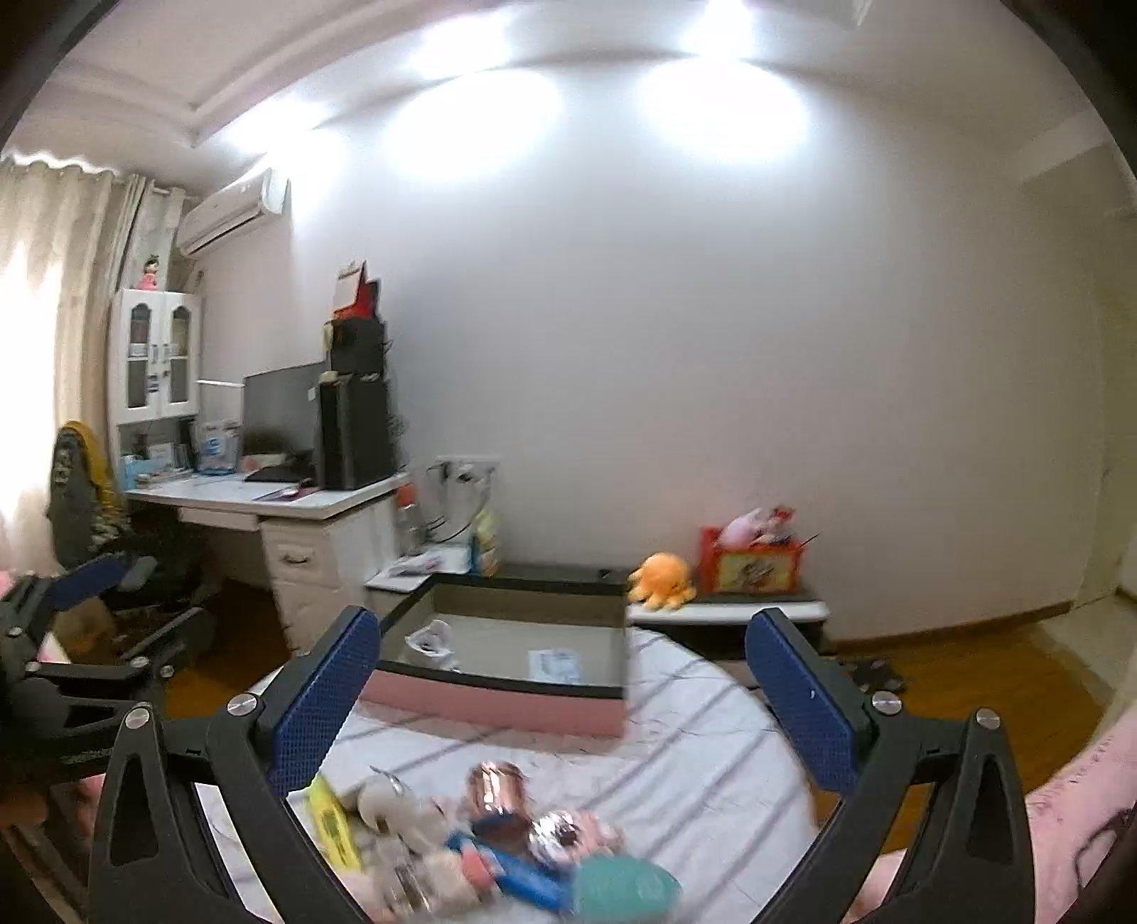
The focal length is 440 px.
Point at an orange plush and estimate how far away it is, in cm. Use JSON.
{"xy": [661, 580], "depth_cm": 124.8}
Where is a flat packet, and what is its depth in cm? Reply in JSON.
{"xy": [558, 665], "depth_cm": 42.1}
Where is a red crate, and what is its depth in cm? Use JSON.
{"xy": [750, 566], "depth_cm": 127.6}
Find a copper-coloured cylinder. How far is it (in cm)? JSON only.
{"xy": [498, 786], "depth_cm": 25.9}
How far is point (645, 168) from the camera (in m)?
1.278
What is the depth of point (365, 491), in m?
1.320
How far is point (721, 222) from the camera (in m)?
1.277
